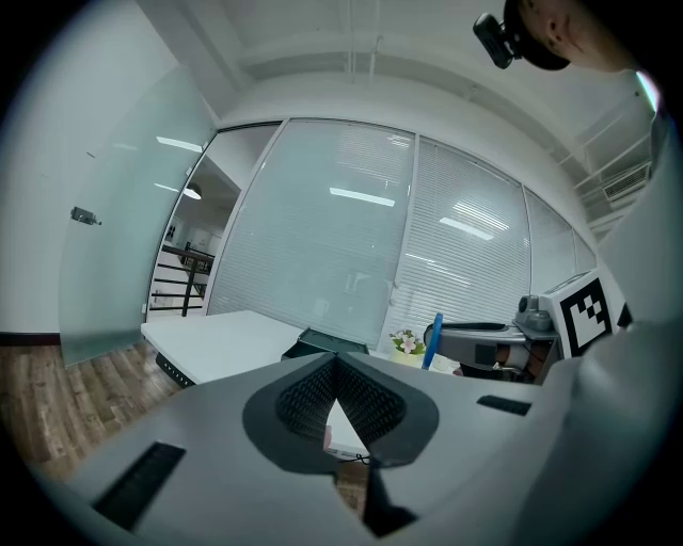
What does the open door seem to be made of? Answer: Frosted glass
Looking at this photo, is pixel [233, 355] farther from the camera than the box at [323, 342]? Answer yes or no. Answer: No.
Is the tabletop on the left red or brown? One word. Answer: White
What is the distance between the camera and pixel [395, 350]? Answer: 67 cm.
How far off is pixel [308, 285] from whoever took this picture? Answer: 92 cm.
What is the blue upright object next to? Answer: The blue upright object is next to the flowers.
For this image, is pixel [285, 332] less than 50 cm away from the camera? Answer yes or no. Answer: No.
